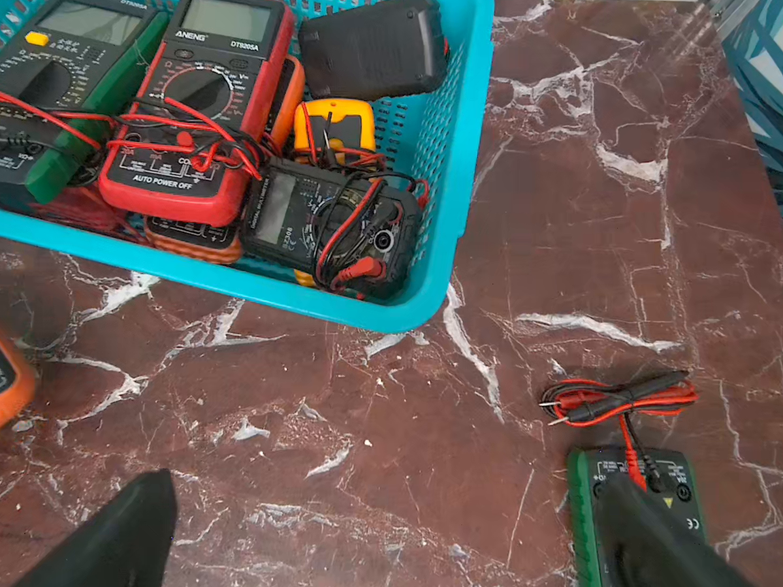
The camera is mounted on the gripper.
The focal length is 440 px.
Is it a move to the right to line the TCP up with the green multimeter at 592,465?
=> Yes.
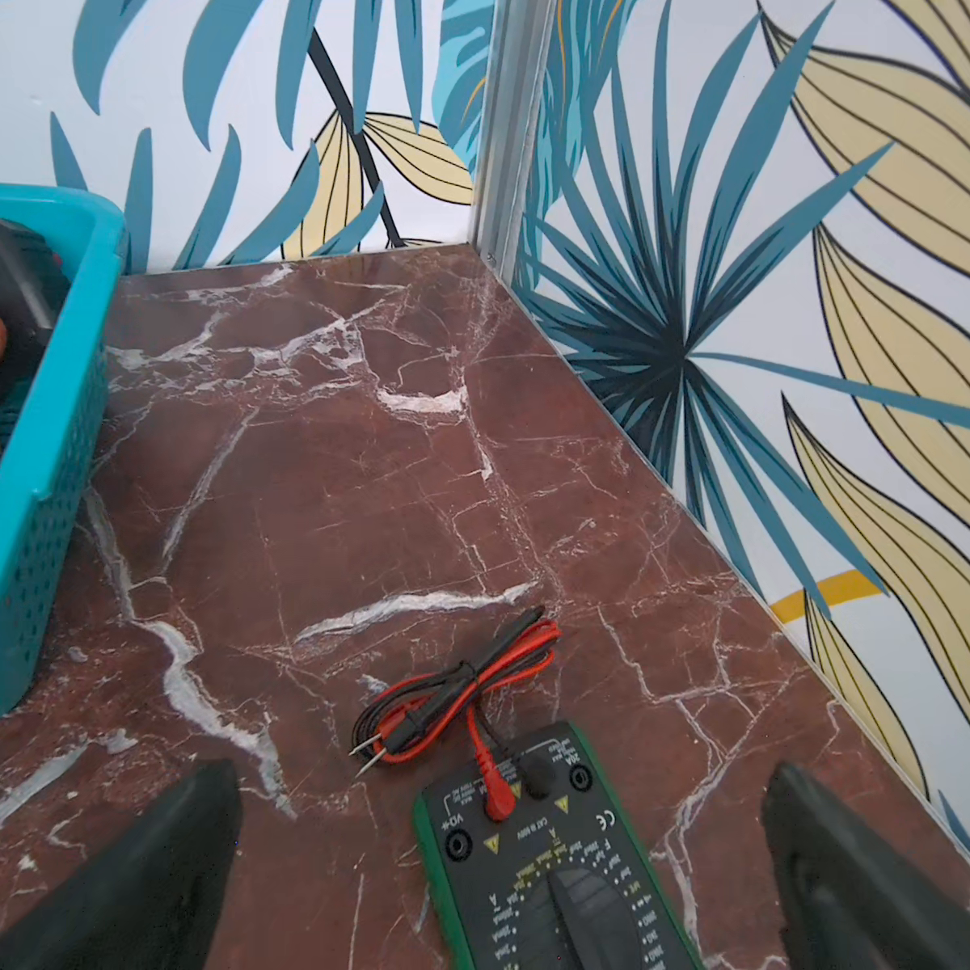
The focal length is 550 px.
Is it a move to the right to line the TCP up with the green multimeter at 546,891?
=> Yes.
